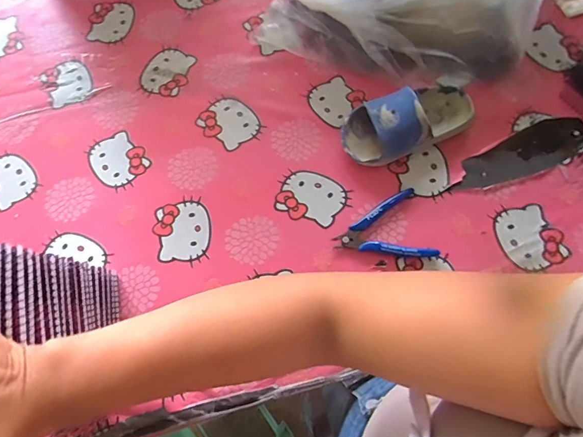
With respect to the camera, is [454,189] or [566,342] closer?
[566,342]

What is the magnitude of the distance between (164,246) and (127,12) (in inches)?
15.57

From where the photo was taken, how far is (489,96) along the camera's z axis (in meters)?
0.541

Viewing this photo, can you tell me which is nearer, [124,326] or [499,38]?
[124,326]

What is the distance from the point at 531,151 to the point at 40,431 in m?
0.590

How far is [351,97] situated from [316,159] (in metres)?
0.110

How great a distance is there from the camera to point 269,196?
0.518 m

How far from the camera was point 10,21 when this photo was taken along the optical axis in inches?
23.43

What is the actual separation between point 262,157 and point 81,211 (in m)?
0.255

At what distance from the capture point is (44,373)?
23.0cm

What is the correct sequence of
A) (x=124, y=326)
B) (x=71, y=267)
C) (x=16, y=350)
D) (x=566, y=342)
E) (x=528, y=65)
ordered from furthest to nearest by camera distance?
(x=528, y=65) > (x=71, y=267) > (x=124, y=326) > (x=16, y=350) > (x=566, y=342)

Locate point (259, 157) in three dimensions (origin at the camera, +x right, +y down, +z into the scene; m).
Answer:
(-0.046, -0.085, 0.535)

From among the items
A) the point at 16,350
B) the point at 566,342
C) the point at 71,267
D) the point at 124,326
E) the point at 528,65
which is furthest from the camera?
the point at 528,65

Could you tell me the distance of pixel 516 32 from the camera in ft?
1.817

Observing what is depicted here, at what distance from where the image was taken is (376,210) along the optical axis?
19.72 inches

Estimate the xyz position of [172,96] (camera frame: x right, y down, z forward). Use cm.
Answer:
(-17.6, -17.9, 55.8)

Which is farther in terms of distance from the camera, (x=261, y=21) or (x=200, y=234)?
(x=261, y=21)

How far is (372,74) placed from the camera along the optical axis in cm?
55.0

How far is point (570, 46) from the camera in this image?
576mm

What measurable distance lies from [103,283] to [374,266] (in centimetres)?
32.2

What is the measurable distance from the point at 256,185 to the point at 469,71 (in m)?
0.325

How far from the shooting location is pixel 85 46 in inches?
22.92

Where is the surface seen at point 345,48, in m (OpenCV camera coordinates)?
(0.074, -0.238, 0.545)
